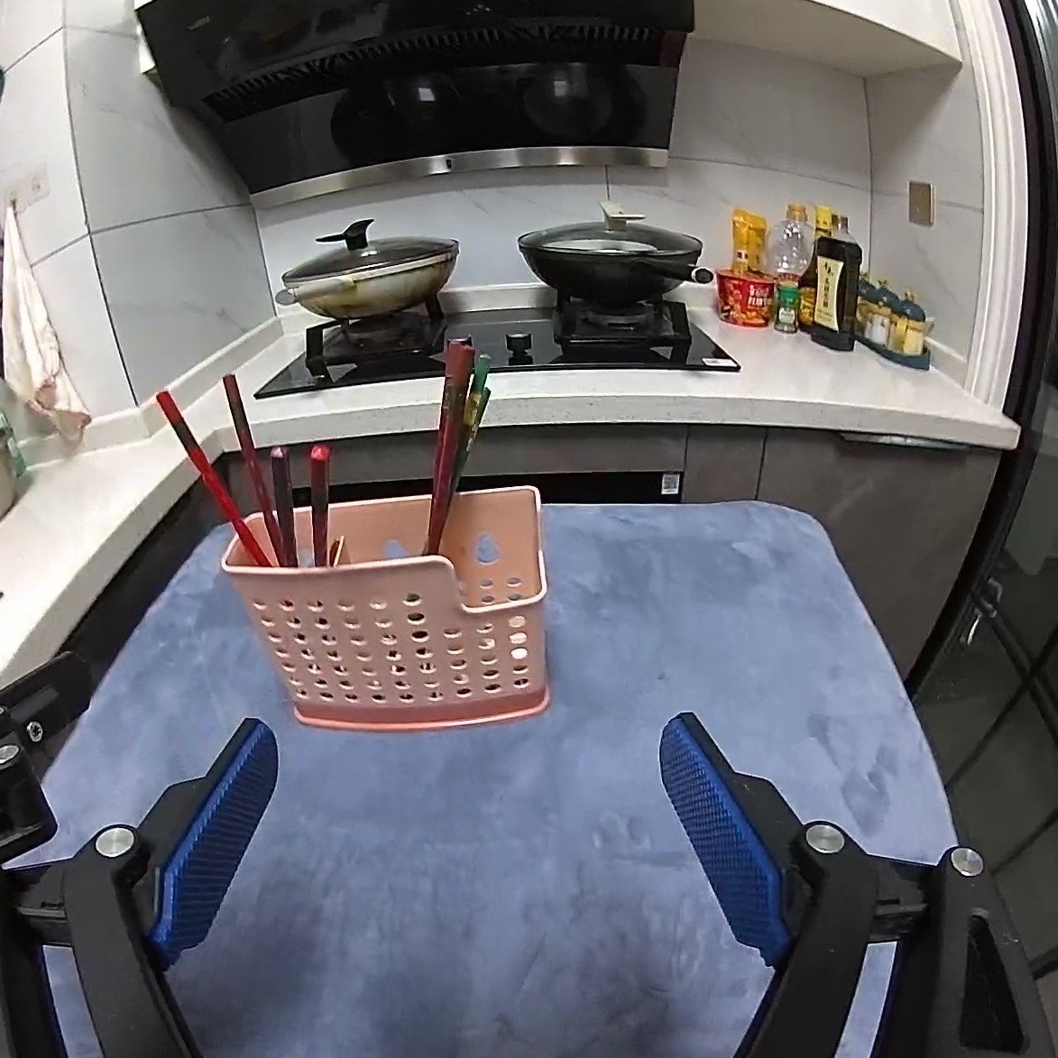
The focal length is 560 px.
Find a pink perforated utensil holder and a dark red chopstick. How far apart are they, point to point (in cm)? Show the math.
Pink perforated utensil holder: pixel (402, 639), depth ≈ 32.5 cm
Dark red chopstick: pixel (222, 492), depth ≈ 31.3 cm
Gap in the image plane ≈ 14.1 cm
Depth gap = 32.5 − 31.3 = 1.2 cm
Total distance = √(gap in the image plane² + depth gap²) = √(14.1² + 1.2²) = 14.2 cm
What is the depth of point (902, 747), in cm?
29.9
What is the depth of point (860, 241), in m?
0.892
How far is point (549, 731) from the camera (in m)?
0.365
